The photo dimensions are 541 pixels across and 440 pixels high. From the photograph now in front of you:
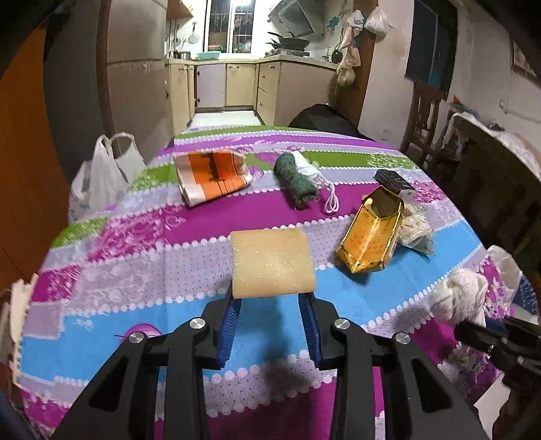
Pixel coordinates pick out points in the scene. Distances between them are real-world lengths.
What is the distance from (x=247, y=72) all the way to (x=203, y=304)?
10.230 ft

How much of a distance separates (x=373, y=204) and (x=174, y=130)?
1743mm

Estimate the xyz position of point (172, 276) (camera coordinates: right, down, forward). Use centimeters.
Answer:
(-8.3, 3.8, 16.0)

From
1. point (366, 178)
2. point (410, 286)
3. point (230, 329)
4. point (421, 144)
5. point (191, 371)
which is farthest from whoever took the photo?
point (421, 144)

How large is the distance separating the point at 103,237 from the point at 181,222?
0.324 feet

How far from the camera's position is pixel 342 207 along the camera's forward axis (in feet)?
0.80

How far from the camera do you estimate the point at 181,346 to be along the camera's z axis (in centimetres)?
6.4

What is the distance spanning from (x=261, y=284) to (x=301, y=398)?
0.295ft

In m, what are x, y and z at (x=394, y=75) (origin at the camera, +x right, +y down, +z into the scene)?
(0.943, -1.171, 1.022)

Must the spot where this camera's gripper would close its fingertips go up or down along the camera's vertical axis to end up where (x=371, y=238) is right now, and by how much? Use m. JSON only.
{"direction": "up", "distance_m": 0.027}

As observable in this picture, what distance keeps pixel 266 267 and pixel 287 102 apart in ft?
5.48

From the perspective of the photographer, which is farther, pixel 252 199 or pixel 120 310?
pixel 252 199

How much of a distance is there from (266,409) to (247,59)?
11.162 ft

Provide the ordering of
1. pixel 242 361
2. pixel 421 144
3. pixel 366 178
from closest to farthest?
1. pixel 242 361
2. pixel 366 178
3. pixel 421 144

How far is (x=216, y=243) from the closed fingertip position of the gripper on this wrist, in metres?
0.08

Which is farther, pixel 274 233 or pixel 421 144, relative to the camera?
pixel 421 144

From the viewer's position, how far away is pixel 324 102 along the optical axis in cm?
142.6

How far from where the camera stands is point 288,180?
24.1cm

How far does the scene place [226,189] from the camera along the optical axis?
236mm

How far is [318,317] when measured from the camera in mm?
83

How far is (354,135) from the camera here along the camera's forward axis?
124.1cm

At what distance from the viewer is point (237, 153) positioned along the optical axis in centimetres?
24.3

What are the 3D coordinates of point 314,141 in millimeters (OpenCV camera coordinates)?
(94, -186, 402)

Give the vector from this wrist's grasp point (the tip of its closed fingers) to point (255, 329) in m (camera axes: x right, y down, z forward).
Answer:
(-0.010, 0.036, 0.007)

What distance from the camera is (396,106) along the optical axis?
3.991 ft

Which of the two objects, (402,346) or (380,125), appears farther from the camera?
(380,125)

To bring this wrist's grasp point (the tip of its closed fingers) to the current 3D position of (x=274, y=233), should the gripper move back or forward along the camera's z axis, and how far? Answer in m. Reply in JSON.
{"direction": "back", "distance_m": 0.029}
